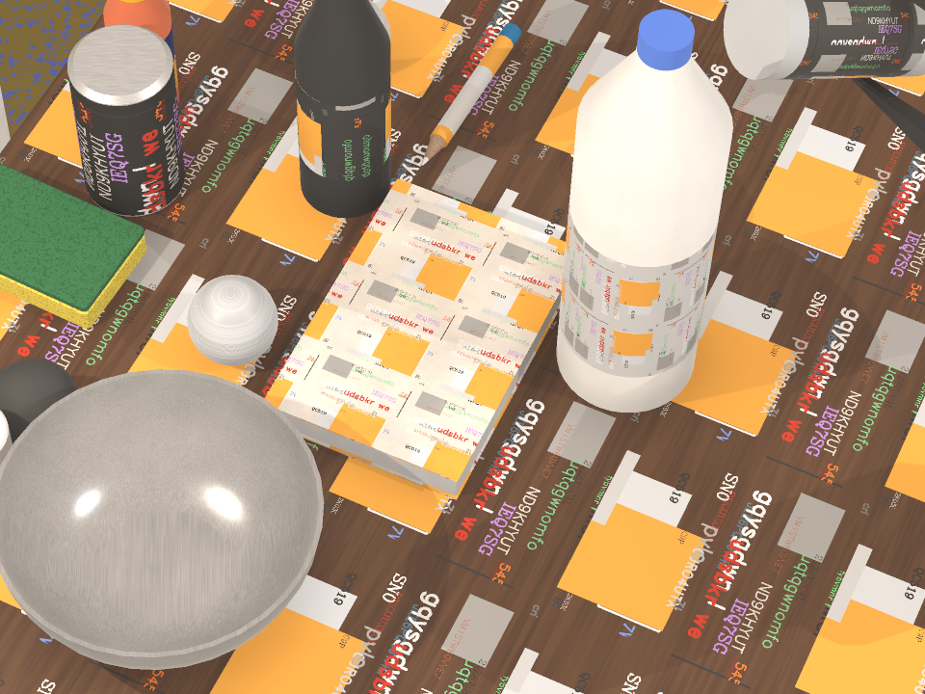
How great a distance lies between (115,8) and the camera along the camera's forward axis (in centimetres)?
170.1

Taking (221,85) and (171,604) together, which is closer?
(171,604)

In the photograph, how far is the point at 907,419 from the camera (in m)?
1.66

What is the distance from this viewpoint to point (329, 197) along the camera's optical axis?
1.72 metres

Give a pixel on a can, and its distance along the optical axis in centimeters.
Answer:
(127,119), 164.9 centimeters

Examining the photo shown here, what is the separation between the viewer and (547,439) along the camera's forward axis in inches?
64.78

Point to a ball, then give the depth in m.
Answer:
[232,320], 1.628 m

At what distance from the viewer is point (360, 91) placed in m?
1.64

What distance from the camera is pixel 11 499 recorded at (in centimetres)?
155.1

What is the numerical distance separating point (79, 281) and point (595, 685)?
41.9cm

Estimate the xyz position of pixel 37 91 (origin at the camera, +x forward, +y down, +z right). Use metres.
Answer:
(2.693, -0.260, -0.433)

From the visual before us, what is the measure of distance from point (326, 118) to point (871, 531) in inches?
16.66

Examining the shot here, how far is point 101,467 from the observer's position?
5.251 ft

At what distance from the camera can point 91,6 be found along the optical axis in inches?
108.60

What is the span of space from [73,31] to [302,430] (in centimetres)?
120.1

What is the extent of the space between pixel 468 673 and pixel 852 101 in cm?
51.0

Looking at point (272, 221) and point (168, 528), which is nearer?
point (168, 528)

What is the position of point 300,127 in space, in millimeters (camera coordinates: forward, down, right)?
(1690, -140, -104)
